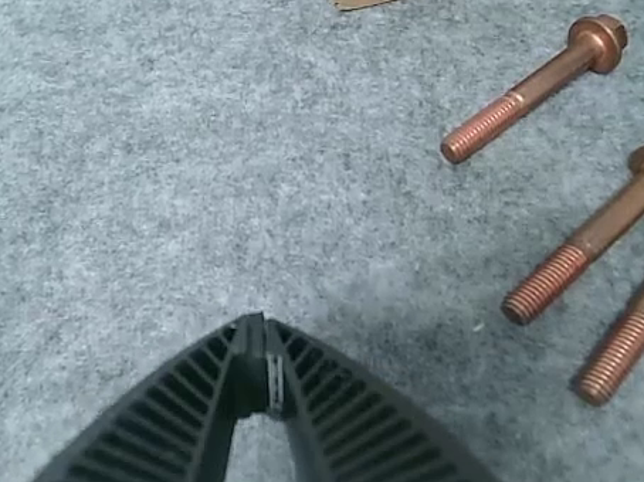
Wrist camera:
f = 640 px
> Camera-to-spot at pixel 125,441 range?
[A] 2.0 cm [B] 4.3 cm [C] 9.4 cm
C
> The spot at pixel 630,376 is how far from the spot at pixel 131,99?
[A] 9.3 cm [B] 18.1 cm [C] 4.8 cm [D] 2.5 cm
B
> Give the depth of the spot at pixel 630,376 relative to the camera.
[A] 9.0 cm [B] 17.8 cm
B
> Is the separation between the spot at pixel 7,447 and the camera under 35 cm?
[A] Yes [B] No
A
